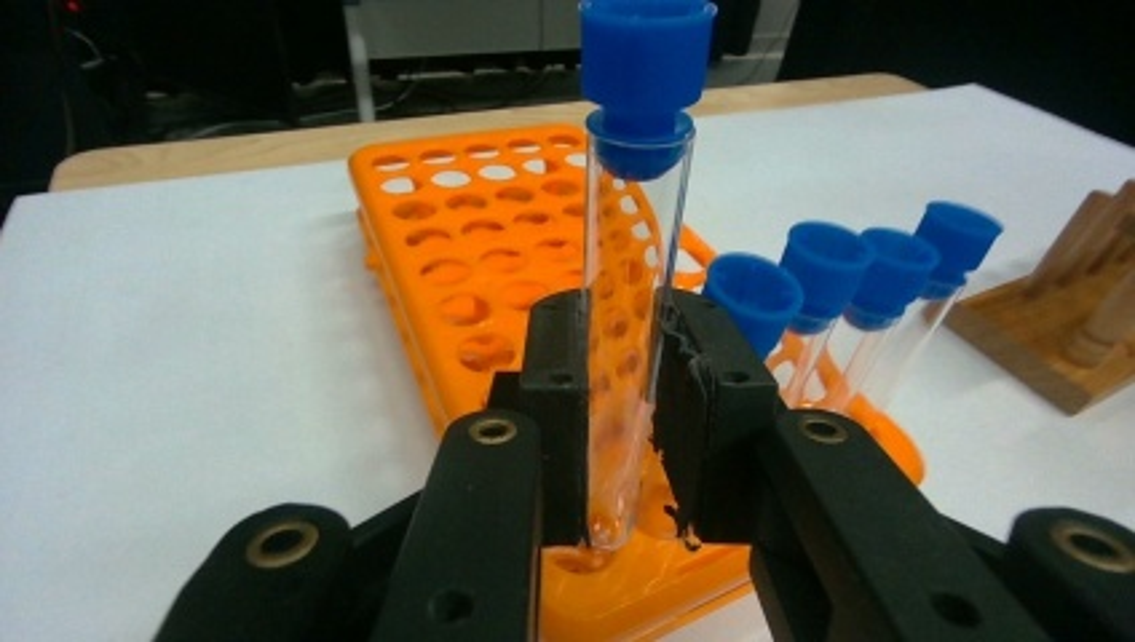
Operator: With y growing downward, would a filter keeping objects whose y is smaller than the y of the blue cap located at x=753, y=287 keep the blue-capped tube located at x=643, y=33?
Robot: yes
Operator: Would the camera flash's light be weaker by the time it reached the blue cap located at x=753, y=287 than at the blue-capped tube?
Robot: yes
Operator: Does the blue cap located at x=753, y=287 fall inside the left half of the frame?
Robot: no
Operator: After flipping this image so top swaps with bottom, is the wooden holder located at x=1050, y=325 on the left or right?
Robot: right
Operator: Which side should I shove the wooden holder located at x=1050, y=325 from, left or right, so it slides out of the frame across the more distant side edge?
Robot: right
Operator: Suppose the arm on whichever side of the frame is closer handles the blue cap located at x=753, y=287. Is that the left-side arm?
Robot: no
